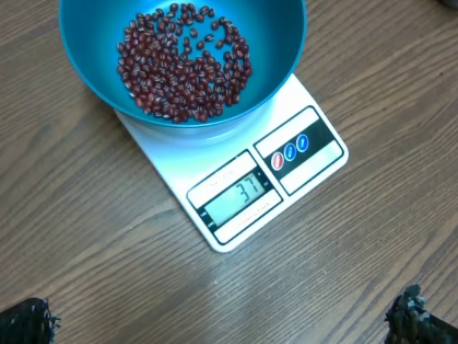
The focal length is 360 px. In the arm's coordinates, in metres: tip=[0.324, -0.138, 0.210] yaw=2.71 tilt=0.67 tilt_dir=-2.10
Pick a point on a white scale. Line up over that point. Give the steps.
White scale: at (238, 167)
Spot straight below the gripper: (204, 284)
Offset right in the picture ≈ 0.027 m
Offset up in the picture ≈ 0.099 m
Picture right, in the arm's axes = (cos(yaw), sin(yaw)) = (cos(2.71), sin(2.71)) = (-0.908, 0.418)
Picture up, in the arm's axes = (-sin(yaw), cos(yaw)) = (-0.418, -0.908)
Move = offset right × picture right + offset up × picture up = 0.027 × (-0.908, 0.418) + 0.099 × (-0.418, -0.908) = (-0.066, -0.079) m
Target = tip + move = (0.324, -0.138) + (-0.066, -0.079) = (0.258, -0.217) m
Distance to move = √((-0.066)² + (-0.079)²) = 0.103 m
Already lined up (within 0.02 m)? 0.103 ≥ 0.02, so no
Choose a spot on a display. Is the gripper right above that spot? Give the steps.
Display: at (234, 199)
Spot straight below the gripper: (204, 284)
Offset right in the picture ≈ 0.024 m
Offset up in the picture ≈ 0.072 m
Picture right, in the arm's axes = (cos(yaw), sin(yaw)) = (cos(2.71), sin(2.71)) = (-0.908, 0.418)
Picture up, in the arm's axes = (-sin(yaw), cos(yaw)) = (-0.418, -0.908)
Move = offset right × picture right + offset up × picture up = 0.024 × (-0.908, 0.418) + 0.072 × (-0.418, -0.908) = (-0.052, -0.055) m
Target = tip + move = (0.324, -0.138) + (-0.052, -0.055) = (0.272, -0.193) m
Distance to move = √((-0.052)² + (-0.055)²) = 0.076 m
Lined up (within 0.02 m)? 0.076 ≥ 0.02, so no
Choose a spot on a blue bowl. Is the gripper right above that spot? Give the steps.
Blue bowl: at (268, 16)
Spot straight below the gripper: (204, 284)
Offset right in the picture ≈ 0.046 m
Offset up in the picture ≈ 0.212 m
Picture right, in the arm's axes = (cos(yaw), sin(yaw)) = (cos(2.71), sin(2.71)) = (-0.908, 0.418)
Picture up, in the arm's axes = (-sin(yaw), cos(yaw)) = (-0.418, -0.908)
Move = offset right × picture right + offset up × picture up = 0.046 × (-0.908, 0.418) + 0.212 × (-0.418, -0.908) = (-0.130, -0.173) m
Target = tip + move = (0.324, -0.138) + (-0.130, -0.173) = (0.194, -0.311) m
Distance to move = √((-0.130)² + (-0.173)²) = 0.216 m
Lined up (within 0.02 m)? 0.216 ≥ 0.02, so no
